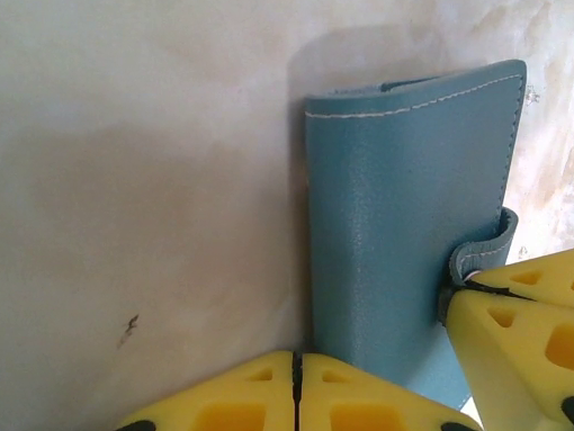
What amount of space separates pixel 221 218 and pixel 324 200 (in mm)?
18

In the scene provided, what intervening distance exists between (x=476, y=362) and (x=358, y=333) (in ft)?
0.094

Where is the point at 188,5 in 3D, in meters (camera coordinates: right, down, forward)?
(-0.013, -0.029, 0.060)

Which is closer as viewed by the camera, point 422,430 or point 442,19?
point 422,430

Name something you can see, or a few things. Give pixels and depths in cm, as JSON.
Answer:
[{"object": "pale marbled table", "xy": [110, 110], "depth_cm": 5.7}, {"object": "teal card holder", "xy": [414, 223], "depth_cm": 8.9}]

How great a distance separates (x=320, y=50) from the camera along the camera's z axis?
8.0 cm

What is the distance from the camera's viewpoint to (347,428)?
0.072 meters

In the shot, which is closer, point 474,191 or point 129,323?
point 129,323

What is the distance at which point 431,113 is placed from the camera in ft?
0.271

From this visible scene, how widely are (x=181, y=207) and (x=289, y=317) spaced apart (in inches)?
1.45

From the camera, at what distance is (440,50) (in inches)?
4.23

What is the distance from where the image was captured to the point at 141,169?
0.062 meters

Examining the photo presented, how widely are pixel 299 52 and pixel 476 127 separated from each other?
0.150 ft

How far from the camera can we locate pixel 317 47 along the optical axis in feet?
0.260

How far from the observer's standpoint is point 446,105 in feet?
0.282

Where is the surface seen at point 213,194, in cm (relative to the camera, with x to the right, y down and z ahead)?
(-1.2, -0.3, 7.1)

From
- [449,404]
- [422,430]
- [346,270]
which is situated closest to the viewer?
[422,430]

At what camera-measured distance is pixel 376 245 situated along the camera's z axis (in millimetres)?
83
